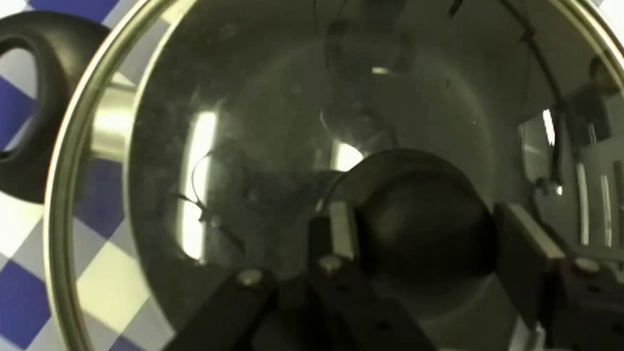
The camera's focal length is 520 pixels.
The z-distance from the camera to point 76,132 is 8.0 in.
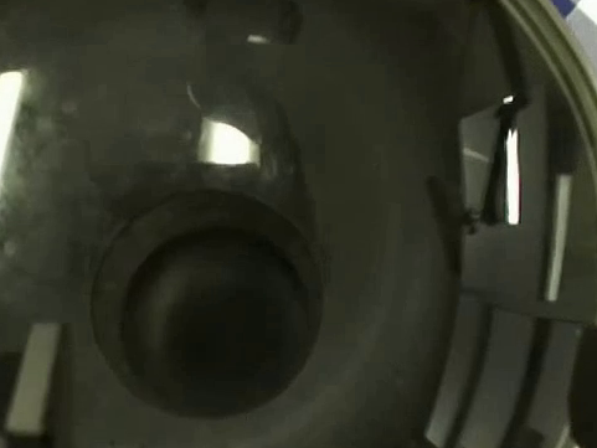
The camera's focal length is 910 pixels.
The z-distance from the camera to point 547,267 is 11.7 in.
